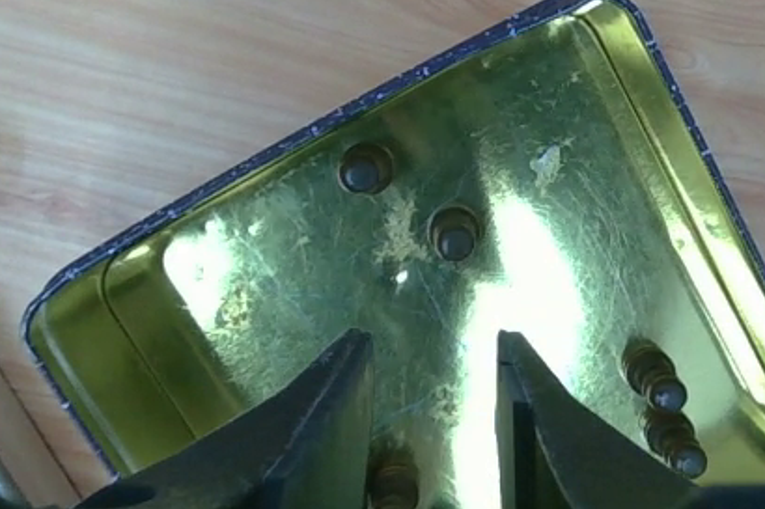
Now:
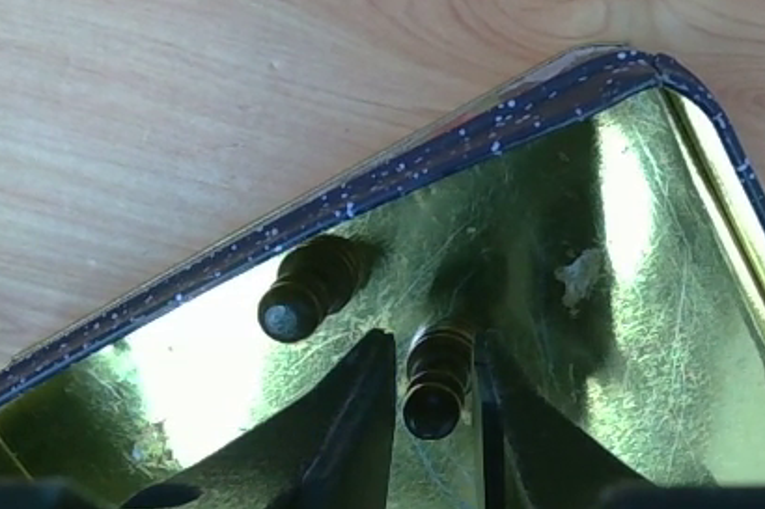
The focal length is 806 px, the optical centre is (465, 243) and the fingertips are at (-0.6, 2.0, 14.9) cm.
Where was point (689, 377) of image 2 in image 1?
[629, 247]
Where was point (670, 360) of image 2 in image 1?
[608, 224]
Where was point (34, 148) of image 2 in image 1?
[156, 83]
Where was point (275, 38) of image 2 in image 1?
[337, 5]
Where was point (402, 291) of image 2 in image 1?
[425, 180]
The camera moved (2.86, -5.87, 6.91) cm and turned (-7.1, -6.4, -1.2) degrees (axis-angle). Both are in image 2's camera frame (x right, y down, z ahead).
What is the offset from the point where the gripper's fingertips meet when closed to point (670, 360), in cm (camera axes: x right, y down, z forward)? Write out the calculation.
Match in image 1: (608, 224)
Lens distortion: small
Without the rotation = (608, 224) rotated by (7.1, 6.4, 1.2) degrees = (707, 125)
Parallax in y = 125 - 360 = -235 px
Pixels from centre = 125 - 243 = -118 px
Depth = (focal length * move down - pixels from centre * move ahead) / parallax = (806 * (-5.87) - (-118) * 6.91) / (-235) = (-4731.22 - (-815.38)) / (-235) = -3915.84 / (-235) = 16.7 cm
Right of the camera = (x - centre x) * depth / focal length = (670 - 465) * 16.7 / 806 = 4.2 cm
Down from the camera = (y - centre y) * depth / focal length = (360 - 243) * 16.7 / 806 = 2.4 cm
From the fingertips = (right, down, depth) - fingertips = (4.2, 2.4, 16.7) - (-0.6, 2.0, 14.9) = (4.8, 0.4, 1.8) cm
Between the fingers? maybe
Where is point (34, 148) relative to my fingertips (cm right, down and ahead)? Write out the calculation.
Match in image 1: (156, 83)
Lens distortion: small
Without the rotation = (156, 83) rotated by (7.1, 6.4, 1.2) degrees = (252, -22)
Parallax in x = 252 - 34 = 218 px
Pixels from centre = 252 - 465 = -213 px
Depth = (focal length * move right - pixels from centre * move ahead) / parallax = (806 * 2.86 - (-213) * 6.91) / 218 = (2305.16 - (-1471.83)) / 218 = 3776.99 / 218 = 17.3 cm
Right of the camera = (x - centre x) * depth / focal length = (34 - 465) * 17.3 / 806 = -9.3 cm
Down from the camera = (y - centre y) * depth / focal length = (148 - 243) * 17.3 / 806 = -2.0 cm
From the fingertips = (right, down, depth) - fingertips = (-9.3, -2.0, 17.3) - (-0.6, 2.0, 14.9) = (-8.7, -4.0, 2.4) cm
Between the fingers? no
